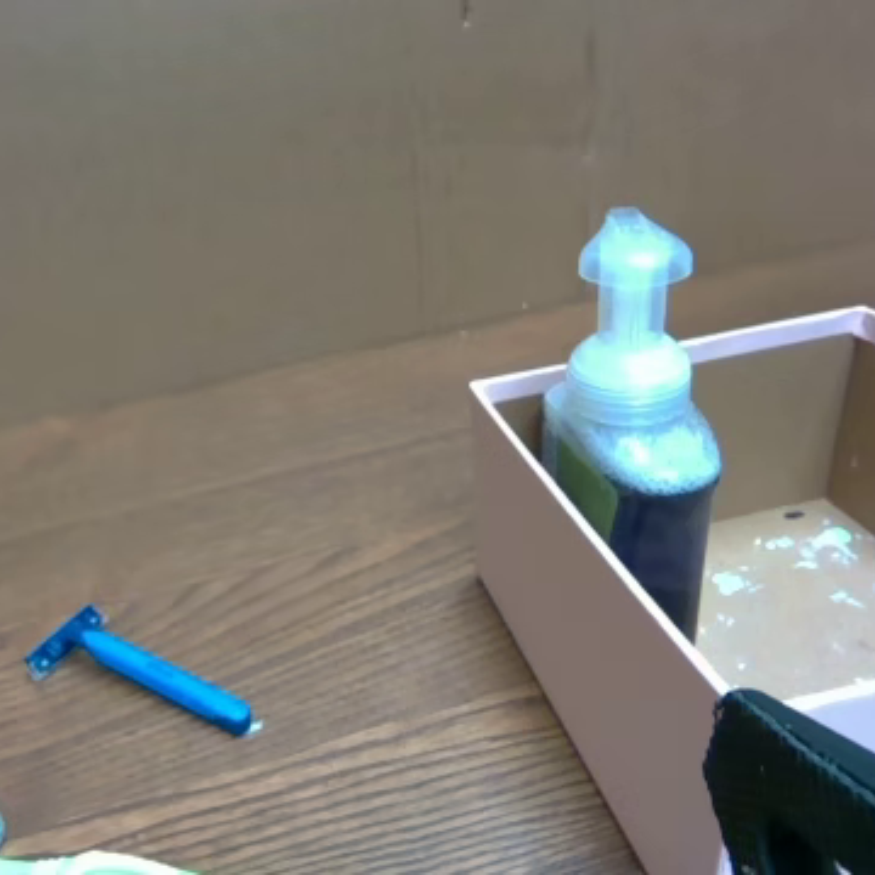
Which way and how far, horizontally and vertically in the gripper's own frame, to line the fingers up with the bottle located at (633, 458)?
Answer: To line the gripper up with the bottle located at (633, 458) in its own frame, it should move 0.104 meters right and 0.053 meters down.
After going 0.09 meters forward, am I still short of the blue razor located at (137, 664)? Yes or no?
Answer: yes
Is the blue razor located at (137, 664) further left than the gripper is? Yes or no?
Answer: yes
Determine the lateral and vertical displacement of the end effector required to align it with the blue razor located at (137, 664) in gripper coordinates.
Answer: The gripper should go 0.082 meters left and 0.162 meters down.
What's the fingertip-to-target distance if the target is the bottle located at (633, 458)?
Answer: My estimate: 0.207 meters.
